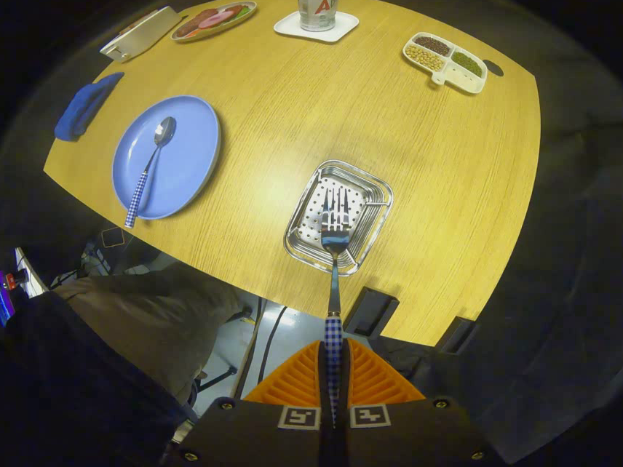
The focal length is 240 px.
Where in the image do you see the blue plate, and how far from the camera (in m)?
[193, 146], 0.291 m

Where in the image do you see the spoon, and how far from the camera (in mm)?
(141, 184), 279 mm

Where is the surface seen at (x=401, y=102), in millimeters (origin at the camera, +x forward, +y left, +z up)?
(285, -125, 227)

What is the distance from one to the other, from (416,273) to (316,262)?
141 mm

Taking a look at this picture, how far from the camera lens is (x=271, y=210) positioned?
1.010 ft

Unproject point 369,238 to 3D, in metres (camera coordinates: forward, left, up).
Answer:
(0.304, -0.075, -0.007)

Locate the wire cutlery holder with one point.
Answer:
(375,190)

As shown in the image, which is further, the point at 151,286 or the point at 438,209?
the point at 151,286

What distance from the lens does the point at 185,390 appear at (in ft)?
0.896

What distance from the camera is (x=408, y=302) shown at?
0.311 meters

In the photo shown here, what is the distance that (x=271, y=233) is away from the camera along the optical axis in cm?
31.1

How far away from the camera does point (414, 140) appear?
0.953 feet

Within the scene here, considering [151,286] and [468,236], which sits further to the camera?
[151,286]

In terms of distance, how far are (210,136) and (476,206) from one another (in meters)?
0.397

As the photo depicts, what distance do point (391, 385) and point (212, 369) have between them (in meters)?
1.371

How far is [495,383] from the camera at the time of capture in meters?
0.190

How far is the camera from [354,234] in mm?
304

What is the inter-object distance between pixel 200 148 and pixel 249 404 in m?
0.334

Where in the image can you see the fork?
(334,270)

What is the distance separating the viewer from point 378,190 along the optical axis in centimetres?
29.6
